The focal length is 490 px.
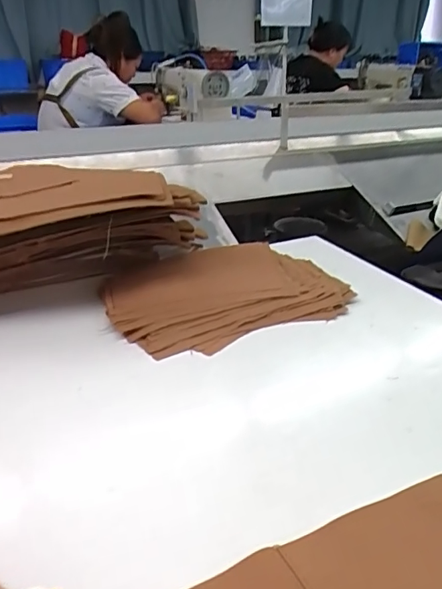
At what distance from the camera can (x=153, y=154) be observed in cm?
99.6

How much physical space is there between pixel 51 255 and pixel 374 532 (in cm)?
41.7

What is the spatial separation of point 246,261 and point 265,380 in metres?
0.176

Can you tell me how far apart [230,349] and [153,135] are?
88.8 cm

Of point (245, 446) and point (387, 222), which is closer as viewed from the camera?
point (245, 446)

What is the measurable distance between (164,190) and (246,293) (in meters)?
0.141

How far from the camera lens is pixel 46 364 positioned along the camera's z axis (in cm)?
44.4

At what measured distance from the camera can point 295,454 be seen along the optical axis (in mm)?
439

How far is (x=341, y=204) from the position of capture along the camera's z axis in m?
1.103

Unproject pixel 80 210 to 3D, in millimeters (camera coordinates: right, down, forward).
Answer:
(-141, -84, 498)

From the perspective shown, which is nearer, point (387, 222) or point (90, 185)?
point (90, 185)

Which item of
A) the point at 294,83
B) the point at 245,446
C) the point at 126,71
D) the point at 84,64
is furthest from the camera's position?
the point at 294,83

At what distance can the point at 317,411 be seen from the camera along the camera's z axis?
1.488 ft

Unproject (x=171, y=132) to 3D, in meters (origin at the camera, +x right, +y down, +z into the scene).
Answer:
(-0.121, -0.399, 1.220)

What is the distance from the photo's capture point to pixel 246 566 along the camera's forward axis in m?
0.270

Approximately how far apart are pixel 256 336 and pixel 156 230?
0.172m

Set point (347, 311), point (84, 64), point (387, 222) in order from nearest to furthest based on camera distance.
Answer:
point (347, 311) < point (387, 222) < point (84, 64)

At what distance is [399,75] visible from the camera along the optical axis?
2259 mm

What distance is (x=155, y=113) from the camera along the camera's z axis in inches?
80.05

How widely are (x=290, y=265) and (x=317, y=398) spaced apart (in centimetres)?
19.6

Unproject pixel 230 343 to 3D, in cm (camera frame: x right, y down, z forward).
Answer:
(0.9, 4.8, 48.2)

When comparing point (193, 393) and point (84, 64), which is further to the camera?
point (84, 64)

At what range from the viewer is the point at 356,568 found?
0.274m
